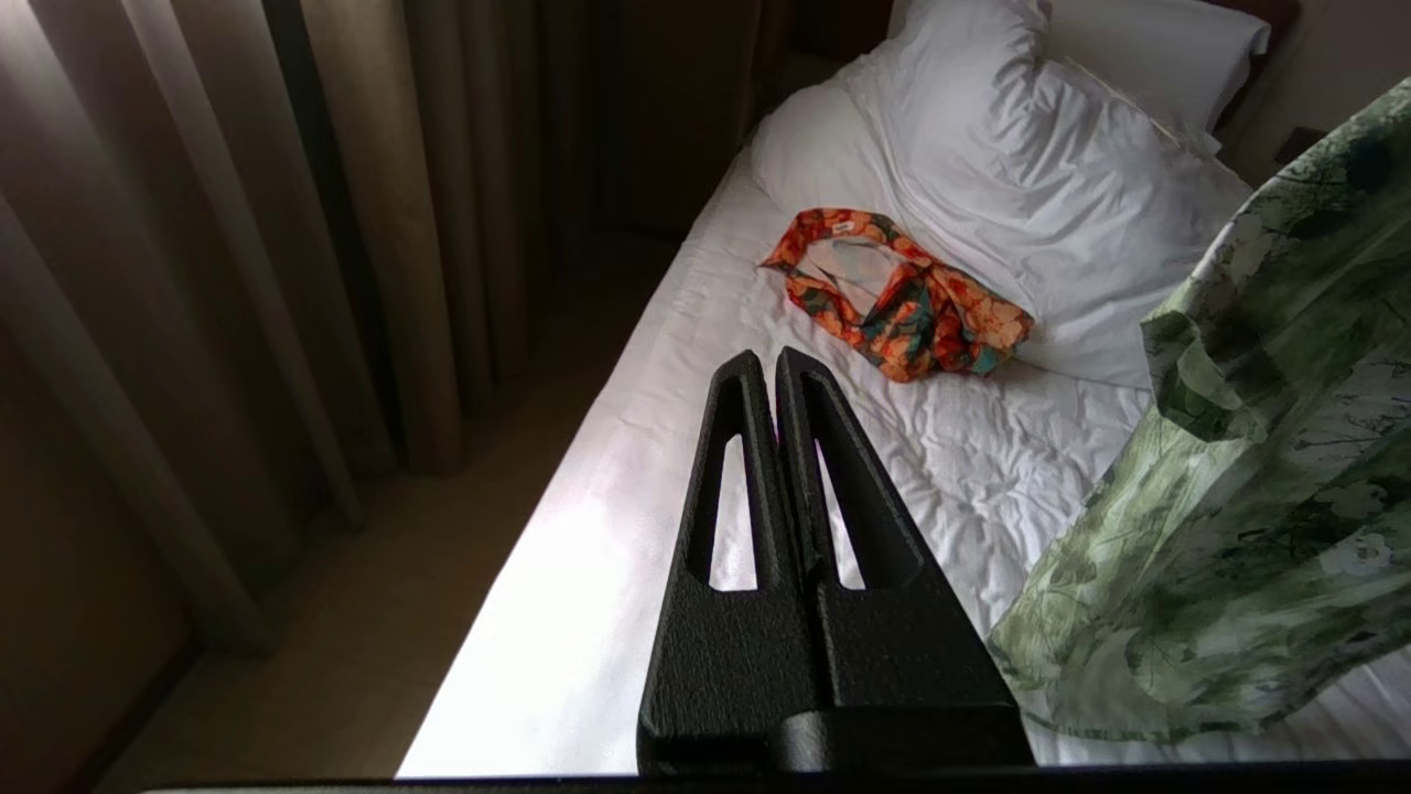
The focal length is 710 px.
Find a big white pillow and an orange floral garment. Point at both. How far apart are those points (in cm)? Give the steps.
Big white pillow: at (1055, 196), depth ≈ 110.3 cm
Orange floral garment: at (938, 323), depth ≈ 109.1 cm
Gap in the image plane ≈ 27.6 cm
Depth gap = 110.3 - 109.1 = 1.2 cm
Distance = √(gap in the image plane² + depth gap²) = √(27.6² + 1.2²) = 27.6 cm
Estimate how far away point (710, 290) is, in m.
1.222
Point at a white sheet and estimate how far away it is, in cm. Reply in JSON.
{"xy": [997, 448], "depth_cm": 103.1}
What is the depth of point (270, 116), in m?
0.870
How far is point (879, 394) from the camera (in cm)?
109.0
